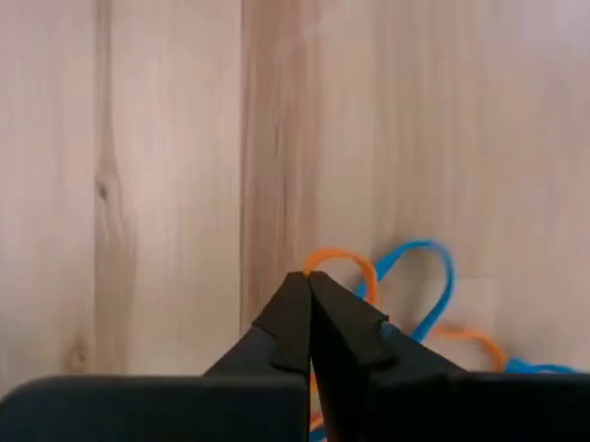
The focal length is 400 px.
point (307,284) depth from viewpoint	4 inches
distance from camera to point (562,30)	6 inches
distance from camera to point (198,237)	5 inches
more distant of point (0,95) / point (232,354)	point (0,95)
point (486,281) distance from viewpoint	6 inches
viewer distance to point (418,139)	6 inches
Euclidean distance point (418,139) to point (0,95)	5 inches
